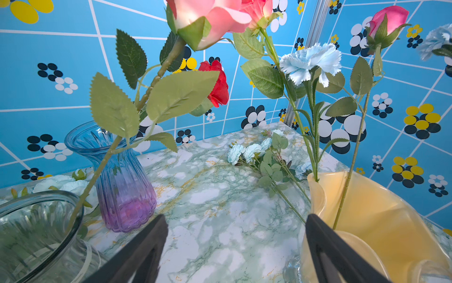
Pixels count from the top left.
[INFO] wrist-cam end effector alignment to the pink rosebud @ column 226, row 19 (inches; positive means right and up): [-0.2, +4.1]
[INFO] the pale blue ruffled carnation @ column 322, row 56 side-to-side offset from the gripper axis (inches; count right as positive): +4.0
[INFO] Euclidean distance to the red rose @ column 219, row 96 from fingertips (inches): 8.4
[INFO] the green stem @ column 349, row 177 left/right of gripper: right
[INFO] vertical gripper jog to the pale blue ruffled carnation @ column 322, row 56 in wrist frame (inches; use signs: + is up): +3.1
